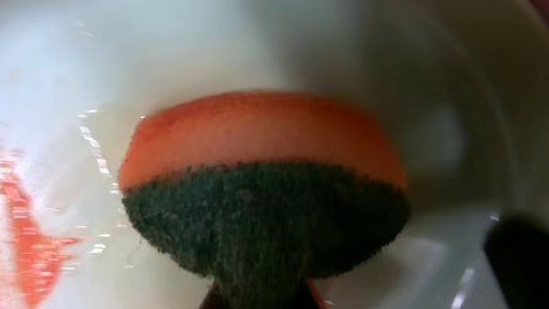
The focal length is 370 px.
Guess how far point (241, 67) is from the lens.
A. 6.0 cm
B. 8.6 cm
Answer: B
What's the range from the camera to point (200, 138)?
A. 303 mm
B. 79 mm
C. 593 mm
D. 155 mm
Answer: B
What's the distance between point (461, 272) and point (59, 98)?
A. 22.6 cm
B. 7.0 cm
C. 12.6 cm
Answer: C
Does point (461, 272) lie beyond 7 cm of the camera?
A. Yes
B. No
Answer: A
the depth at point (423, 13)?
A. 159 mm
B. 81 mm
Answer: B
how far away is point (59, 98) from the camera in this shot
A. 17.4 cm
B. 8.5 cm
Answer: B
